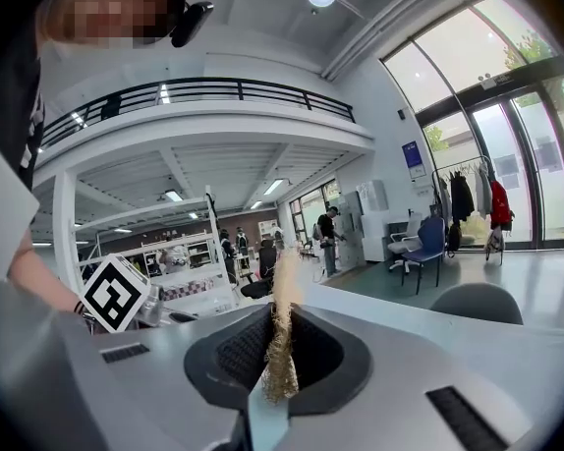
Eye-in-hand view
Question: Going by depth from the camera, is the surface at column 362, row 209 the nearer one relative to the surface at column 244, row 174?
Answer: Yes.

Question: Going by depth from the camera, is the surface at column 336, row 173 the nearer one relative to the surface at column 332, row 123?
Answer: No.

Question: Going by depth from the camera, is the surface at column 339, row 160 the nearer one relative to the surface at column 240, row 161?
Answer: No.

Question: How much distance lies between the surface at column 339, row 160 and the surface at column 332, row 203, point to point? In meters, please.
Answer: 1.18

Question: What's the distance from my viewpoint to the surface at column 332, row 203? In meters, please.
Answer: 3.64

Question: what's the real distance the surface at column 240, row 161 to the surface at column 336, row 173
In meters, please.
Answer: 2.59

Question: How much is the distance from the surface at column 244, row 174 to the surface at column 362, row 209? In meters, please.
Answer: 2.86

